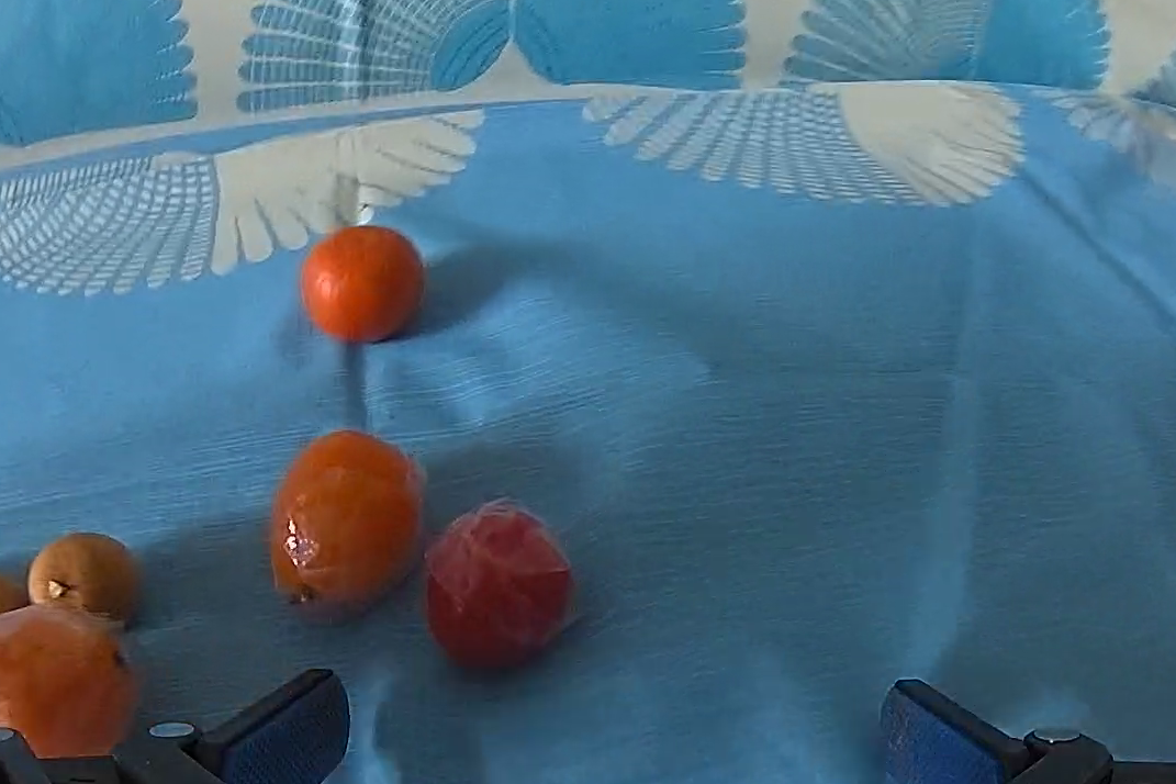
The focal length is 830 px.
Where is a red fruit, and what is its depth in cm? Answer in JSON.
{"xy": [499, 584], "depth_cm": 15.2}
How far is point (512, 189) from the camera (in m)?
0.304
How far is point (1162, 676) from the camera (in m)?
0.156
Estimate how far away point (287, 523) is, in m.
0.163
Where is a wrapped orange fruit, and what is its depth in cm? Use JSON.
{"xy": [52, 676], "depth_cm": 12.2}
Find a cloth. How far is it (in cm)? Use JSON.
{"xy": [951, 467], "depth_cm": 20.2}
